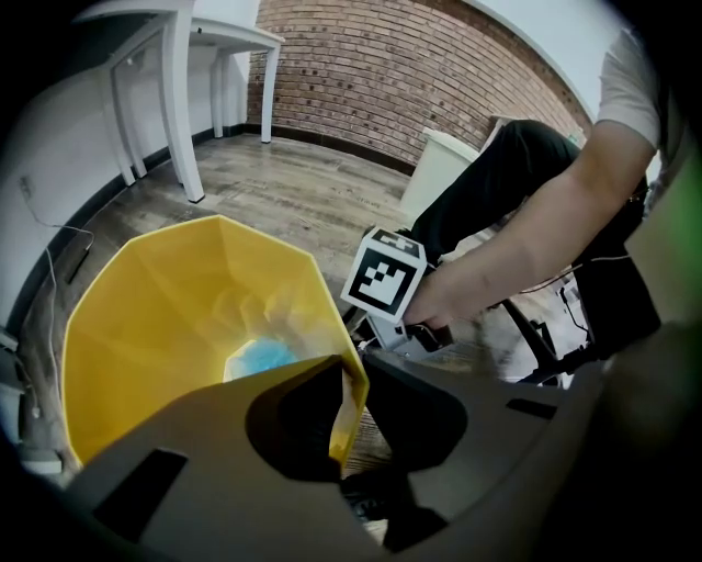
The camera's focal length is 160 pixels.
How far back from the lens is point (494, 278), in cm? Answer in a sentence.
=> The image puts point (494, 278) at a depth of 13.5 centimeters.
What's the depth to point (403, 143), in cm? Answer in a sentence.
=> From the viewpoint of this photo, point (403, 143) is 101.8 centimeters away.
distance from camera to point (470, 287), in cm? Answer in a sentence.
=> The camera sees point (470, 287) at a depth of 14.7 centimeters.
